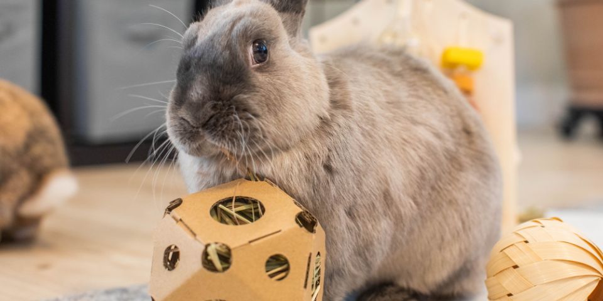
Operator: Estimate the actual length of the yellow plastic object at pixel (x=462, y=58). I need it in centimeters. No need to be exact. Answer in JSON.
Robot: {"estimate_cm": 4}
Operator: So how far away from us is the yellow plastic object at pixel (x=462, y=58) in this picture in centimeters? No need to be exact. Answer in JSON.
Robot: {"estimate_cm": 92}
